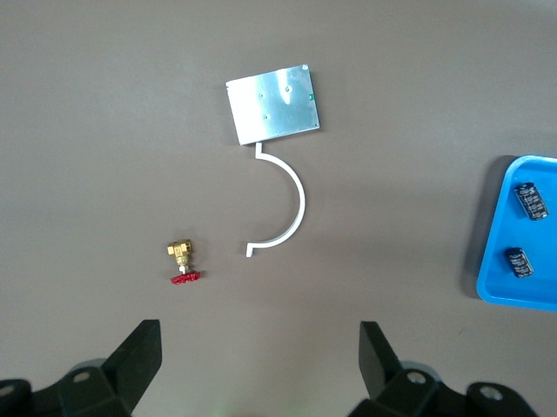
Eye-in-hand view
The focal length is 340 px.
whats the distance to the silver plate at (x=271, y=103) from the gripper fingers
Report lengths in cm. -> 42.9 centimetres
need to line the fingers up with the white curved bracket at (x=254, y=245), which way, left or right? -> left
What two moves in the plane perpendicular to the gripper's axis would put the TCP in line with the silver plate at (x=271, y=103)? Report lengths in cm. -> left by 0.5 centimetres; up by 19.9 centimetres
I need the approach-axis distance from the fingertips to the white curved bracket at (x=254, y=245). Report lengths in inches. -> 16.6 inches
